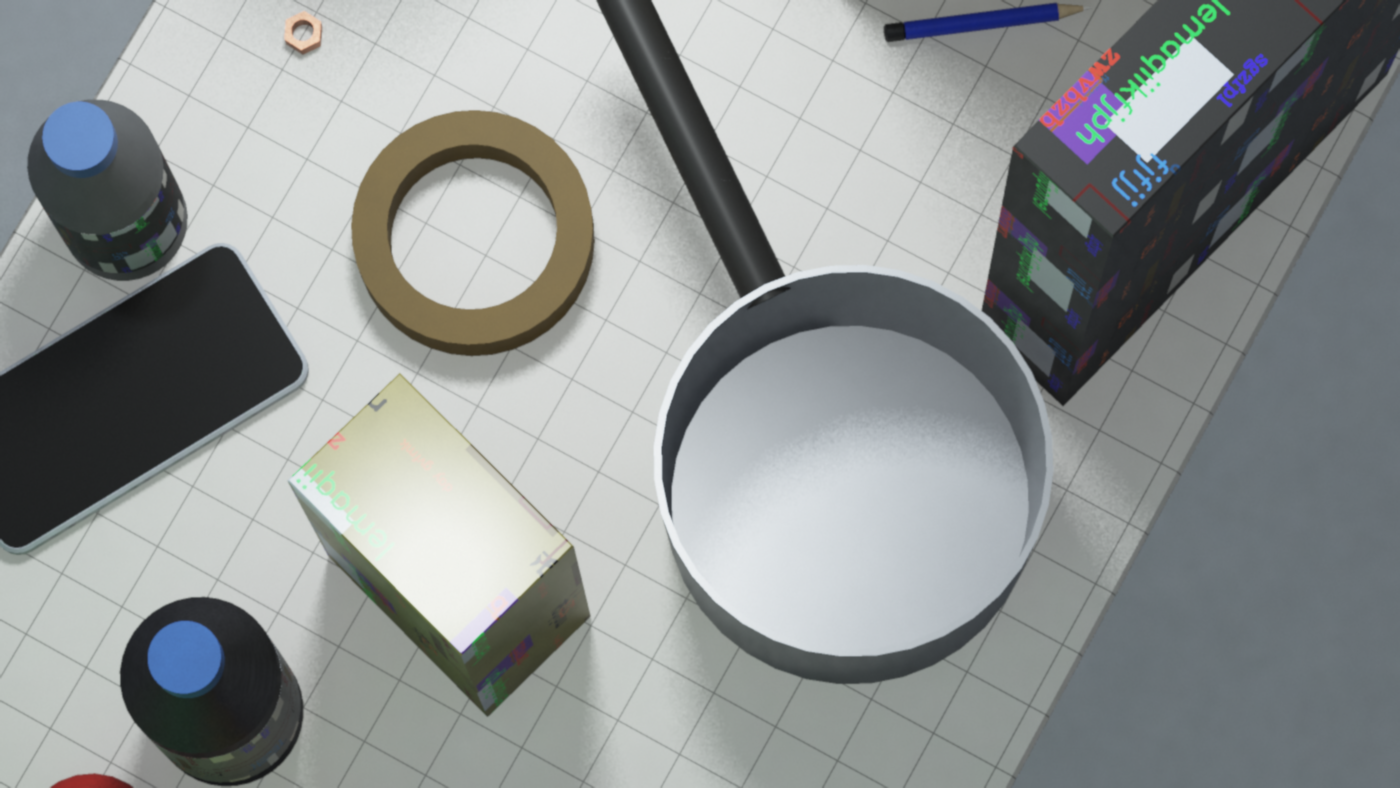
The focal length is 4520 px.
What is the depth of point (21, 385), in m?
2.02
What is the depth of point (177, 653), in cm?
184.7
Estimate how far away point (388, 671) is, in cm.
200.0
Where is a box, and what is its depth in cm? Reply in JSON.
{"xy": [443, 544], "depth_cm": 183.4}
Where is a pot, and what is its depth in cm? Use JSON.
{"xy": [835, 436], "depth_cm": 201.5}
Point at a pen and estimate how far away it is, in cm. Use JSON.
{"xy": [979, 21], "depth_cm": 205.1}
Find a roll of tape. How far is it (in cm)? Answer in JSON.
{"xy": [438, 151], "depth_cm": 202.6}
